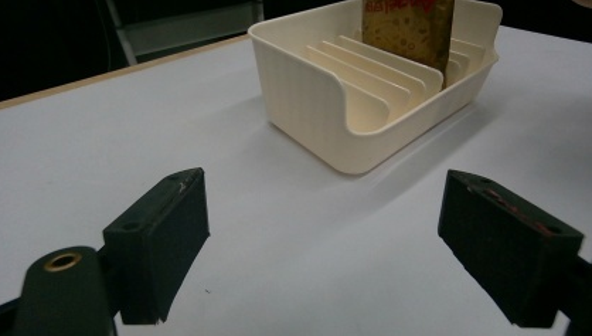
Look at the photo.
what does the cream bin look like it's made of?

it looks like it's made of molded plastic.

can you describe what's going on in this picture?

a dark two-jawed gripper is open over a white tabletop. in front of it is a cream-colored bin with slotted dividers, and a brownish-yellow item with a printed pattern is standing upright in it. the background past the table is mostly dark.

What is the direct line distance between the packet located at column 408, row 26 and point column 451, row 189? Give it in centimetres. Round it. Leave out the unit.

27

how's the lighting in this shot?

a bit dim, with soft shadows

